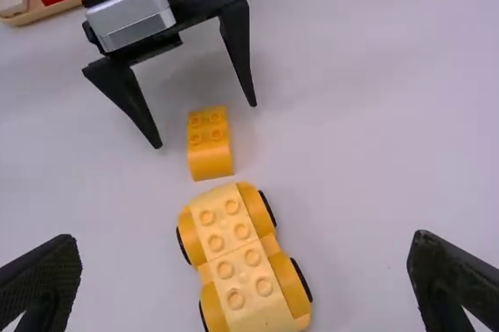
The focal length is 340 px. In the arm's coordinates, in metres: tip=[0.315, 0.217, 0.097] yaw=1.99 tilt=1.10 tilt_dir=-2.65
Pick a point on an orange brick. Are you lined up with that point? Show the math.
Orange brick: at (210, 148)
Spot straight below the gripper: (270, 308)
Gap right in the picture ≈ -0.040 m
Gap up in the picture ≈ 0.110 m
Picture right, in the arm's axes = (cos(yaw), sin(yaw)) = (cos(1.99), sin(1.99)) = (-0.407, 0.913)
Picture up, in the arm's axes = (-sin(yaw), cos(yaw)) = (-0.913, -0.407)
Move = gap right × picture right + gap up × picture up = -0.040 × (-0.407, 0.913) + 0.110 × (-0.913, -0.407) = (-0.084, -0.081) m
Target = tip + move = (0.315, 0.217) + (-0.084, -0.081) = (0.231, 0.136) m
Length of the move = √((-0.084)² + (-0.081)²) = 0.117 m
Lined up (within 0.02 m)? 0.117 ≥ 0.02, so no
